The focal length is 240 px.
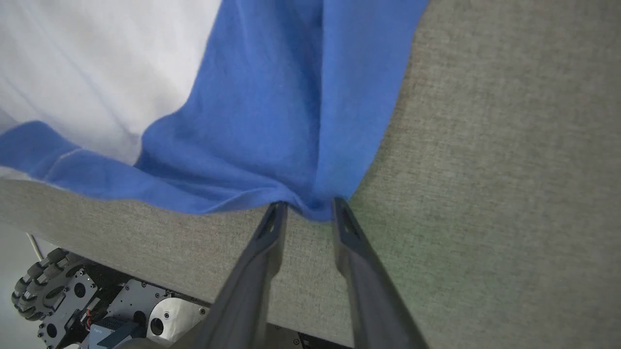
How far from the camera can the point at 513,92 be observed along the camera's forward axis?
3.75 inches

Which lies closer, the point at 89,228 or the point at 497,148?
the point at 497,148

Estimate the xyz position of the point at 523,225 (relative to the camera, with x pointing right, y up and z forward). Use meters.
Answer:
(0.096, -0.023, 0.104)

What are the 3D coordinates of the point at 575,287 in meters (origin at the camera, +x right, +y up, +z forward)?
(0.123, -0.053, 0.104)

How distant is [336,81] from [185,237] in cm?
12.5

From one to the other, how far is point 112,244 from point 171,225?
0.051 metres

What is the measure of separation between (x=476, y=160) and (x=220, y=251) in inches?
5.54

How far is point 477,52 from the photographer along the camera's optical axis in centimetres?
9.6

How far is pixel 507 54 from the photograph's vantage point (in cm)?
9.4

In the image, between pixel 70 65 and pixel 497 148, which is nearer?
pixel 497 148

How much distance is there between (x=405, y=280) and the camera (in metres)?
0.118

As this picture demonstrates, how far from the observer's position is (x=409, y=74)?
9.9 cm

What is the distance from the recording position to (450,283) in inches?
4.48

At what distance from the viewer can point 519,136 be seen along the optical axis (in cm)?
9.8

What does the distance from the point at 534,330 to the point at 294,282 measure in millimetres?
121

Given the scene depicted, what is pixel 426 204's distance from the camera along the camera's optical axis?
0.362 ft

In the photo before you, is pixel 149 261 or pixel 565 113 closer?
pixel 565 113

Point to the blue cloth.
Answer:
[271,120]
